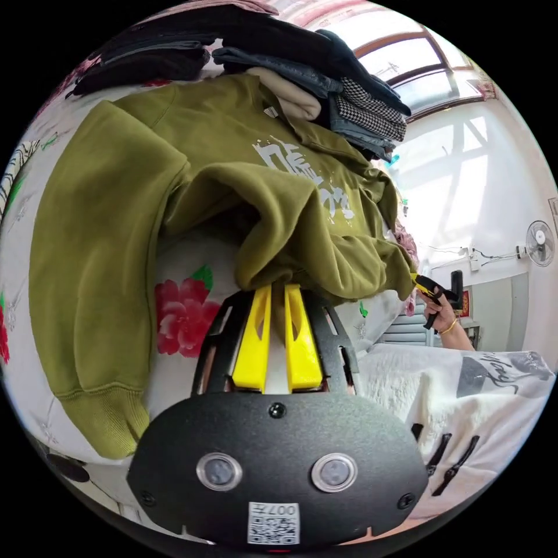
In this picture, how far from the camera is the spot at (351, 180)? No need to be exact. I'd estimate 35 cm.
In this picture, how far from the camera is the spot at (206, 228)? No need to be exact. I'd estimate 16 cm.
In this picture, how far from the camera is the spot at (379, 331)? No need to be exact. I'd estimate 34 cm.
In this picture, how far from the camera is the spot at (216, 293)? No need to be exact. I'd estimate 16 cm.
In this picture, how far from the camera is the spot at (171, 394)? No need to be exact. I'd estimate 11 cm.
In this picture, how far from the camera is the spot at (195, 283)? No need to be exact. I'd estimate 14 cm.
